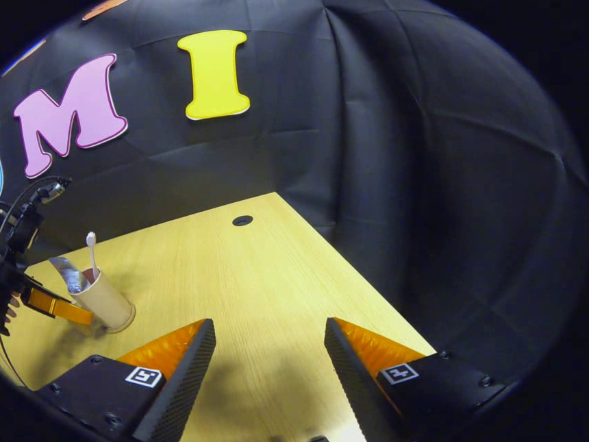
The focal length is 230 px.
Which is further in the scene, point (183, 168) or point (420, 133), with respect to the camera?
point (183, 168)

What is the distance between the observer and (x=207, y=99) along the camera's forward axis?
1.440 feet

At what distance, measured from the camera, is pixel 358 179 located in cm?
59.8

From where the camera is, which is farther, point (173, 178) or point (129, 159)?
point (173, 178)

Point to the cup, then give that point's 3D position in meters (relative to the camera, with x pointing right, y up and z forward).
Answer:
(104, 297), at (-0.294, -0.137, 0.228)

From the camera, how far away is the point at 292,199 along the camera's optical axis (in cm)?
69.7

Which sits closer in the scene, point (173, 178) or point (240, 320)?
point (240, 320)

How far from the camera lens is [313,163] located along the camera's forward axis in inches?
25.52

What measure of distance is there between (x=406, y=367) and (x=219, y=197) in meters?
0.63

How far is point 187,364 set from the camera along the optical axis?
0.08 m

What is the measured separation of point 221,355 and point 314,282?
189 millimetres

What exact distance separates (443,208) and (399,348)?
1.518 ft

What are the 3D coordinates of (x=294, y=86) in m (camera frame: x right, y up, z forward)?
(0.015, 0.418, 0.499)

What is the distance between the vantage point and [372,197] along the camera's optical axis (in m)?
0.59

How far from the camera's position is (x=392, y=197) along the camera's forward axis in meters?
0.55

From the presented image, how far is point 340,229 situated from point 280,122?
0.42 meters

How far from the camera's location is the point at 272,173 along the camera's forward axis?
63.4cm

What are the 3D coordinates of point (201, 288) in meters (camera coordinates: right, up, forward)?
(-0.159, -0.133, 0.338)
